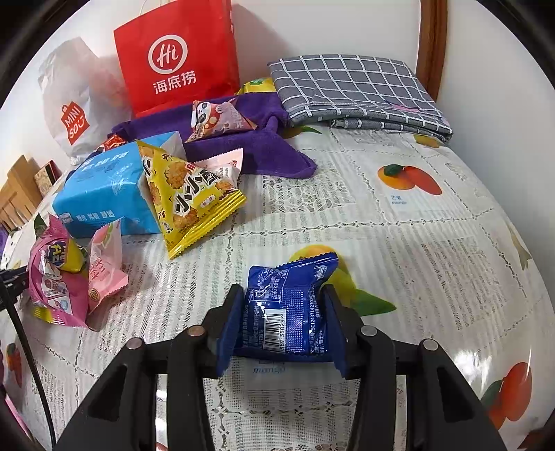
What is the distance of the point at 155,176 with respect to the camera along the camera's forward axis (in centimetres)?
12.6

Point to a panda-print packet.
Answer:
(216, 120)

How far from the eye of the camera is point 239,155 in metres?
0.191

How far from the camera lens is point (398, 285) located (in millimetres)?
124

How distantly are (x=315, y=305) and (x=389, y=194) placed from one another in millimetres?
139

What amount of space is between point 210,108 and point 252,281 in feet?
0.816

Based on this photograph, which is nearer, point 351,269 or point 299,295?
point 299,295

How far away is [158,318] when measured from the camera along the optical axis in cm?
11.5

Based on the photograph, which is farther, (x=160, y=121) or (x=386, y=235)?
(x=160, y=121)

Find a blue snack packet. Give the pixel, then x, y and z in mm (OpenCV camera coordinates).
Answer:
(289,305), at (4, 34, 99)

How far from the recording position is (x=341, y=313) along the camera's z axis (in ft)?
0.282

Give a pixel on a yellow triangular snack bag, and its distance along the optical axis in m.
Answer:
(189, 198), 0.136 m

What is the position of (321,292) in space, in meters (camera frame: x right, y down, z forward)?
(0.021, 0.029, 0.107)

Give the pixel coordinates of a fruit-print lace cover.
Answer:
[399,243]

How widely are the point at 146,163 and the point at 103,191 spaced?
0.051 metres

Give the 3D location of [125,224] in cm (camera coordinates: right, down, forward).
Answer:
(-13.8, -1.0, 15.2)

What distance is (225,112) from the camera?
245 mm

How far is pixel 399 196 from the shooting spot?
18.0 centimetres

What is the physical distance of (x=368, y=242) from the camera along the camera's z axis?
0.148m

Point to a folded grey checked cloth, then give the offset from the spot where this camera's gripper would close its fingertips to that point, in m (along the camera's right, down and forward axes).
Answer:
(357, 90), offset (0.139, -0.306, 0.182)

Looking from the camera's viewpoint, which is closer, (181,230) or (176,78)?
(181,230)

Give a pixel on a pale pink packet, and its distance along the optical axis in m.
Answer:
[104, 267], 0.114 m

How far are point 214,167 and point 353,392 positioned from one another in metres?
0.207
